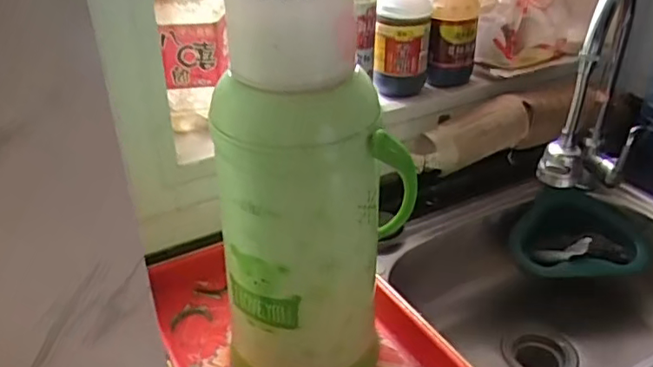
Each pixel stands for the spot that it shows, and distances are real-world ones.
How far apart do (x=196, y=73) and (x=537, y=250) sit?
572 millimetres

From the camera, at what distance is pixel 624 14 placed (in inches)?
29.92

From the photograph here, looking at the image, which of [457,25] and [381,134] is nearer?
[381,134]

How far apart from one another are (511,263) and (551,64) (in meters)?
0.35

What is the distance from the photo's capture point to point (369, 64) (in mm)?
847

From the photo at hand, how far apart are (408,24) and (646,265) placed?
0.52 metres

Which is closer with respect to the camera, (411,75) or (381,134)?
(381,134)

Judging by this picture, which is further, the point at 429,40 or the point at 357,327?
the point at 429,40

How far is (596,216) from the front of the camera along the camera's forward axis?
977 mm

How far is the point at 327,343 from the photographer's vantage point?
0.59 meters

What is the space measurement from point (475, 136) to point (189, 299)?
0.45 m

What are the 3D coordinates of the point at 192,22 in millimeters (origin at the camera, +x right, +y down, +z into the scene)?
(-163, -195, 730)

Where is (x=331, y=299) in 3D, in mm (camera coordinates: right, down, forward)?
(5, 109, 561)

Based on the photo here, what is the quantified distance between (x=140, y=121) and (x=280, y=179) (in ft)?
0.93

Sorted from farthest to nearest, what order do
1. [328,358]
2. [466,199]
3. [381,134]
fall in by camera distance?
[466,199] > [328,358] > [381,134]

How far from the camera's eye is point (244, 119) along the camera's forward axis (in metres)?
0.48

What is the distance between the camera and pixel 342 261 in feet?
1.78

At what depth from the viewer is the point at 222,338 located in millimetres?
685

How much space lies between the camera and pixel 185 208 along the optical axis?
0.75m

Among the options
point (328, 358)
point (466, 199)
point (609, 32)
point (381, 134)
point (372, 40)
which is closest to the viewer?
point (381, 134)

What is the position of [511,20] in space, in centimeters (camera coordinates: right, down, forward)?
(29.4, -26.0, 94.0)

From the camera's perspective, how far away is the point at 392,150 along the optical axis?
51.9 cm

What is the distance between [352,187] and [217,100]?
0.13 metres
